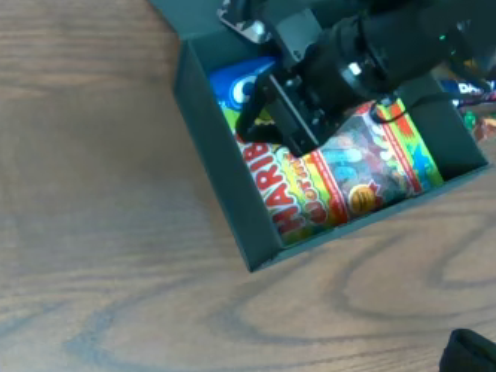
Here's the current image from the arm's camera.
Prompt: How long is a straight line from the fingertips to the container at 240,204?
[A] 6.8 inches
[B] 4.0 inches
[C] 11.4 inches
Response: [C] 11.4 inches

